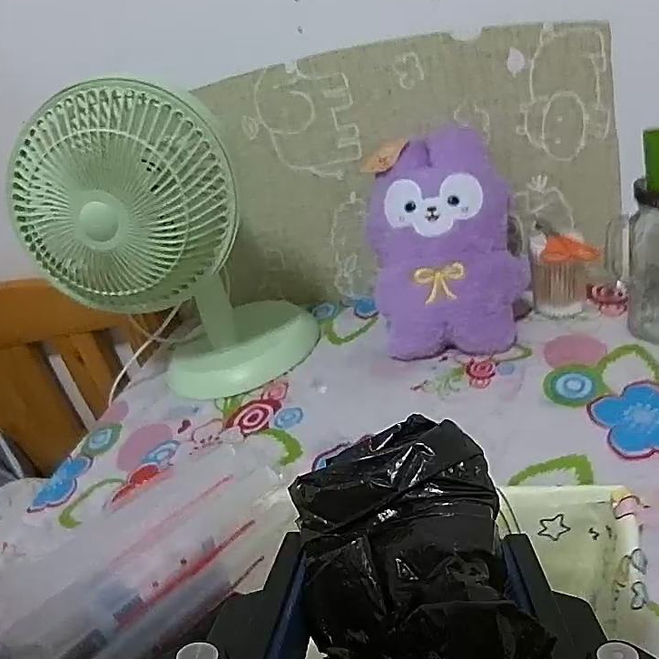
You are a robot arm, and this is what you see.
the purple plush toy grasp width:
12 centimetres
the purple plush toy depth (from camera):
47 centimetres
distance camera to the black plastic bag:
8 centimetres
